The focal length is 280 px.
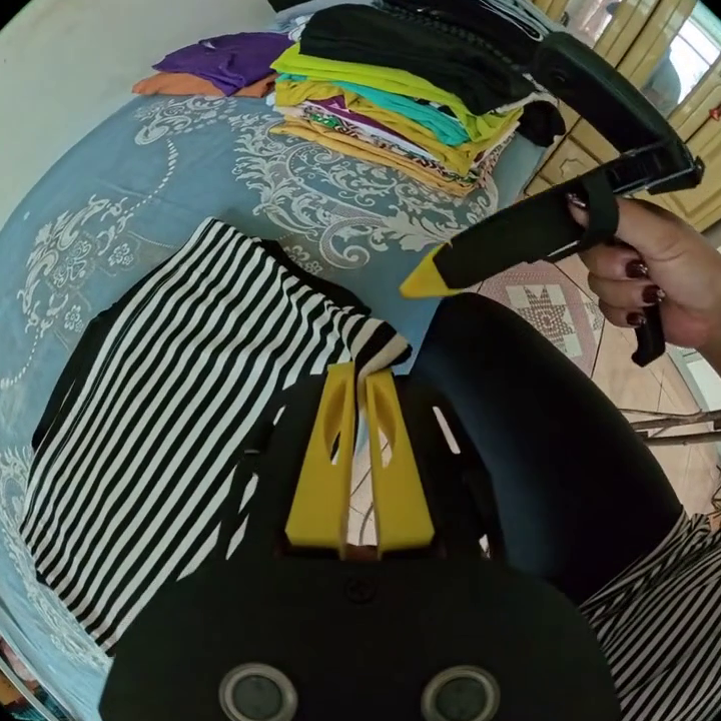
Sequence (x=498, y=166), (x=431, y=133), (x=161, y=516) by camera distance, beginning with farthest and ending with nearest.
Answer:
(x=498, y=166) → (x=431, y=133) → (x=161, y=516)

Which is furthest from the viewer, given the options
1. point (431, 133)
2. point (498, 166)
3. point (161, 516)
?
point (498, 166)

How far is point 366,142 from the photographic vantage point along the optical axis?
685mm

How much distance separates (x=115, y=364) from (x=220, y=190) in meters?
0.536

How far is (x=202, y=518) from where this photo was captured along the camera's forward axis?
45.2cm

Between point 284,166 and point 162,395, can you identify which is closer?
point 162,395

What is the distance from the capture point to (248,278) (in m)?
0.574

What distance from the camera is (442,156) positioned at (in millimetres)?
620

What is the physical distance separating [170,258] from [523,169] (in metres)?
1.246

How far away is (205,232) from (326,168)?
1.251 feet

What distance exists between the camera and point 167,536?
43.1 centimetres

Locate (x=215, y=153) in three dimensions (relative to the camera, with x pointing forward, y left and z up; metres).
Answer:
(0.679, 0.455, 0.663)

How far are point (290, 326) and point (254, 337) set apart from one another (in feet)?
0.258

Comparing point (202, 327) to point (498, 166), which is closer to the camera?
point (202, 327)

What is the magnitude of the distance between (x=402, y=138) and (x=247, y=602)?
0.911 meters

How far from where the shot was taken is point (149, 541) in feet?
1.381

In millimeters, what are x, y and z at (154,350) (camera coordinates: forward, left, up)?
(522, 456, 26)

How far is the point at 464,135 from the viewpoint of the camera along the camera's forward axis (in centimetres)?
54.7

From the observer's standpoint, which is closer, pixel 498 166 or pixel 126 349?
pixel 126 349

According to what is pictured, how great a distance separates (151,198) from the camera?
0.627 metres

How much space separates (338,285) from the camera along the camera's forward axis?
0.594 metres

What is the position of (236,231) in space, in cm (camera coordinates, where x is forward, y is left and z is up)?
(57.8, 28.6, 30.2)

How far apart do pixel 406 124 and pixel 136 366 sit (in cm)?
90.0
